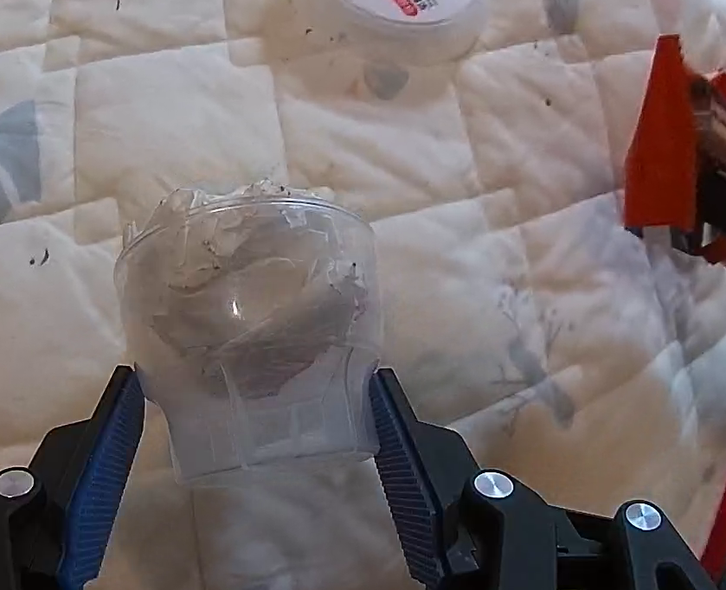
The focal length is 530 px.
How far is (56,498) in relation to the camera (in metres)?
0.07

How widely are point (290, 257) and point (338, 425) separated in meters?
0.04

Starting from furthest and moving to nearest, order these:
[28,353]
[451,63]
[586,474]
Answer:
[451,63] → [586,474] → [28,353]

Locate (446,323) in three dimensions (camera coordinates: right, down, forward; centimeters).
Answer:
(3.0, 1.0, 19.1)

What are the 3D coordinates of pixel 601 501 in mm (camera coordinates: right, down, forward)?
(103, 86, 196)

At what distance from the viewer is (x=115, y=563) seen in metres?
0.15

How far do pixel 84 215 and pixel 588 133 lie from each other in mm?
216

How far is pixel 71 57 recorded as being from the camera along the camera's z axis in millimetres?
173

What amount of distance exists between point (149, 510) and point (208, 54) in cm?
17.3

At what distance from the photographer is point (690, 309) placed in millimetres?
232

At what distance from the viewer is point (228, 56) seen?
0.635 ft

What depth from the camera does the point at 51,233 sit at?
0.514 ft

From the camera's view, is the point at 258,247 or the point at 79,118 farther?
the point at 79,118

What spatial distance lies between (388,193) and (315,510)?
11.6 centimetres

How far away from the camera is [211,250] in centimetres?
10.2

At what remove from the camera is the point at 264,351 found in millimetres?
101

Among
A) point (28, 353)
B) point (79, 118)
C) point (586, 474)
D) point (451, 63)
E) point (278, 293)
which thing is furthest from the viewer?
point (451, 63)

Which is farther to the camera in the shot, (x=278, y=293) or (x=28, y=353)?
(x=28, y=353)

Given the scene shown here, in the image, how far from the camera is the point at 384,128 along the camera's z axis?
0.665ft

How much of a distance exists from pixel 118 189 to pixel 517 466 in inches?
6.97

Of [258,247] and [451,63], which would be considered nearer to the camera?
[258,247]

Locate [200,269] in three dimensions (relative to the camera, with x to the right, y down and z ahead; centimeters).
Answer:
(-3.2, -0.5, 10.1)

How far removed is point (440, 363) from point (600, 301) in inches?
3.08
